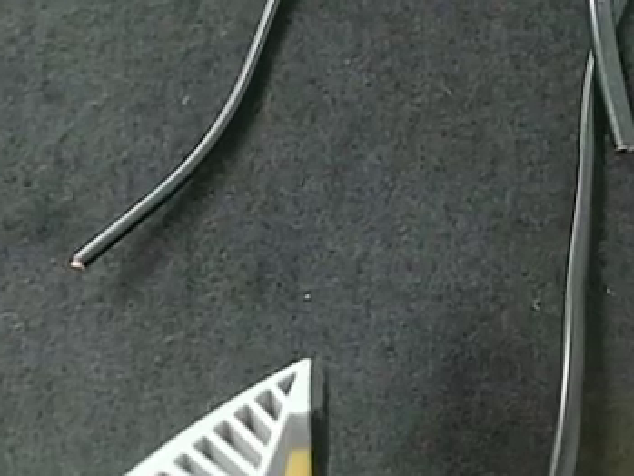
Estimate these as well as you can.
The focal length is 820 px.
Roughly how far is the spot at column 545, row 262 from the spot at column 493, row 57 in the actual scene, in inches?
~1.8 inches.
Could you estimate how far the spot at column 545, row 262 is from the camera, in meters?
~0.160 meters.
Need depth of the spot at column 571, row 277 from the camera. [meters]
~0.158 meters.
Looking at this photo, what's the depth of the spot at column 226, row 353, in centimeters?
~16.5 centimeters.
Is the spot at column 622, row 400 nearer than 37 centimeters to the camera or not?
Yes.
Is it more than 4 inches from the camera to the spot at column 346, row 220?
Yes.
